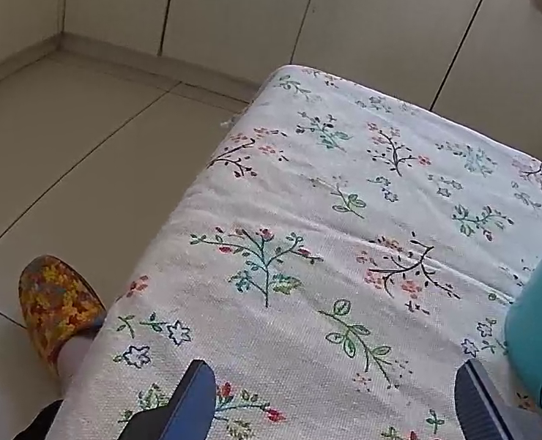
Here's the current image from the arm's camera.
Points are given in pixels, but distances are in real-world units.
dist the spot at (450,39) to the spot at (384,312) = 94.5 cm.
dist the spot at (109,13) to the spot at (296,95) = 107.7 cm.
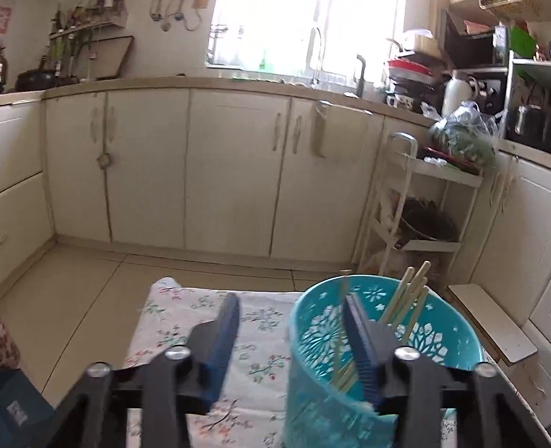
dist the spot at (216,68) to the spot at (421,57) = 110.5 cm.
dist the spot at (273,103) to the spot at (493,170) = 85.1 cm.
